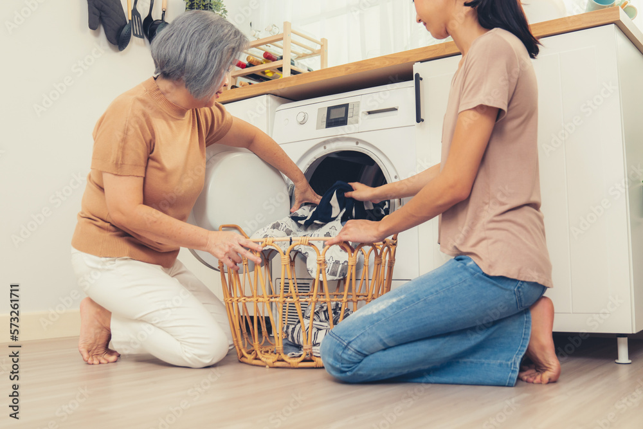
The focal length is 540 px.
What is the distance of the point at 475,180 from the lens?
111cm

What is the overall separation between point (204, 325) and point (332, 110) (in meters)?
0.84

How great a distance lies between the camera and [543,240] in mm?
1104

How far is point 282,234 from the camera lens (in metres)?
1.42

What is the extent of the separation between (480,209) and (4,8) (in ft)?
6.25

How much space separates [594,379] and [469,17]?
834 millimetres

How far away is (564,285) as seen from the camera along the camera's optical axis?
140cm

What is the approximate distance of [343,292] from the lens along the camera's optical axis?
154 centimetres

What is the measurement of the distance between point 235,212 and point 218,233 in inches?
10.2

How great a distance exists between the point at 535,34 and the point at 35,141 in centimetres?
180

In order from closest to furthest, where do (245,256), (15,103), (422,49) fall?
(245,256) → (422,49) → (15,103)

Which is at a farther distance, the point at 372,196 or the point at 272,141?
the point at 272,141

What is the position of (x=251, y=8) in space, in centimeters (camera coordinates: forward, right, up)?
(298, -39, 115)

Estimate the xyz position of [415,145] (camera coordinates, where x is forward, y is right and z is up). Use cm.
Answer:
(163, 28, 21)

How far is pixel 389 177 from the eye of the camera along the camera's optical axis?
5.41 feet

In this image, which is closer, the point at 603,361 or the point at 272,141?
the point at 603,361

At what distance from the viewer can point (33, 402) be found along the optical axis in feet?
3.32

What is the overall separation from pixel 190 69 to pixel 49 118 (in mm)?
1083

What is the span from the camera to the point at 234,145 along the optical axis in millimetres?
1642

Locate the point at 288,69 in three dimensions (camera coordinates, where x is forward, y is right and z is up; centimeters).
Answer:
(223, -14, 60)

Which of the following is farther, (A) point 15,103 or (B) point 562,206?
(A) point 15,103

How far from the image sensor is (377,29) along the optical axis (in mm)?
2521

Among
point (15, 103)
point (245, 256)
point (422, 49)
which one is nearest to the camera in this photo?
point (245, 256)
